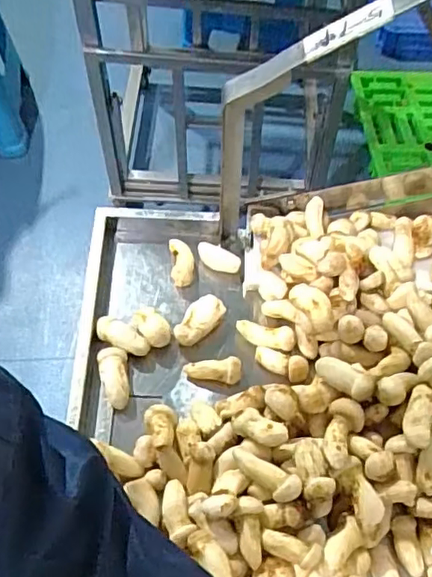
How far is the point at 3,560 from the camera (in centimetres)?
27.1

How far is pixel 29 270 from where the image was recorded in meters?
1.623

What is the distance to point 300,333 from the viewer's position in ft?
2.020

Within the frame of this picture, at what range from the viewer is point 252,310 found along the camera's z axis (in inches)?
25.92

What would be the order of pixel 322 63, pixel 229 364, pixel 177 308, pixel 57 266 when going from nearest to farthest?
pixel 229 364 < pixel 177 308 < pixel 322 63 < pixel 57 266

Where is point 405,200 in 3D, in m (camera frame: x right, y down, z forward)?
(0.227, -0.103, 0.684)

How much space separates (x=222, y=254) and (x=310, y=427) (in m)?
0.241

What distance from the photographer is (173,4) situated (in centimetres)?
126.4

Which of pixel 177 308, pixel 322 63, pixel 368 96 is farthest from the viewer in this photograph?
pixel 368 96

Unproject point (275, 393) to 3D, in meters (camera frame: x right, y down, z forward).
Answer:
(0.056, 0.099, 0.521)

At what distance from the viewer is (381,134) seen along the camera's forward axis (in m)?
1.748

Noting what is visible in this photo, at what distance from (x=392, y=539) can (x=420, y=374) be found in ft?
0.532

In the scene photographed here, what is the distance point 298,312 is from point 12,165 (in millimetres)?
1471

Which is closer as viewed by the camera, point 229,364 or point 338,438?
point 338,438

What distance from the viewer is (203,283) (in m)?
0.690

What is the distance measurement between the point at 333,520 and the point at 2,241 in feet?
4.773

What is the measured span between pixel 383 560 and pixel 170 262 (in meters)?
0.400

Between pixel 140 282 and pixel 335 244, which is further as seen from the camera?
pixel 140 282

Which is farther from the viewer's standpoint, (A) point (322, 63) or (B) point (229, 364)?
(A) point (322, 63)

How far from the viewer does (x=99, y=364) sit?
597 millimetres

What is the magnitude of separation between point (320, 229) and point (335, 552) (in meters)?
0.361

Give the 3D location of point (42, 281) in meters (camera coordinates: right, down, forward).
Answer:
(-0.467, -0.009, 1.601)

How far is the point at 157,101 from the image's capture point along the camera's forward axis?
1.883 meters
